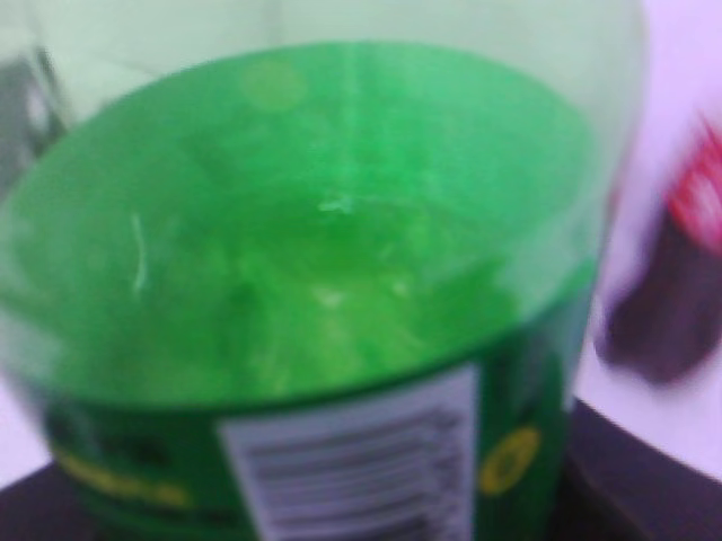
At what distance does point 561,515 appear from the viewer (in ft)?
0.22

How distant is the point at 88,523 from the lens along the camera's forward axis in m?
0.06

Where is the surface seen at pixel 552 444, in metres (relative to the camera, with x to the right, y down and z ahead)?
(0.026, 0.026, 0.076)

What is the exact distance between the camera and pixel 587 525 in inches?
2.39

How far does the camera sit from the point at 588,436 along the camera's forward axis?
0.253 ft

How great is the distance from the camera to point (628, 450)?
0.243 ft

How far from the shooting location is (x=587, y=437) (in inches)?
3.02

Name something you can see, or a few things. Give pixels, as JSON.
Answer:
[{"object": "sprite", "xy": [317, 272]}]

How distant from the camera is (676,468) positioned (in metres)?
0.07

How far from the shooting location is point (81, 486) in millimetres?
64
